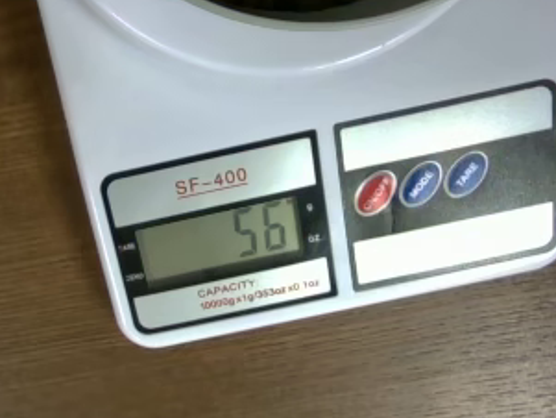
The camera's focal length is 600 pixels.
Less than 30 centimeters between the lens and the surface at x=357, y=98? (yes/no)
Yes
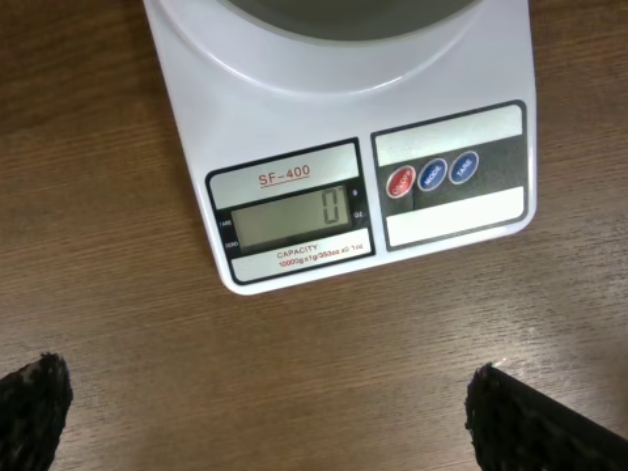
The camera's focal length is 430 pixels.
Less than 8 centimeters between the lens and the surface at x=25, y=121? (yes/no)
No
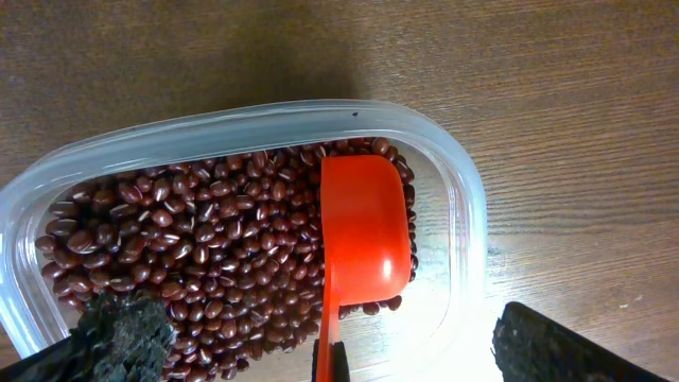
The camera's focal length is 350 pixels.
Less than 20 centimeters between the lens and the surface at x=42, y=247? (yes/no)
Yes
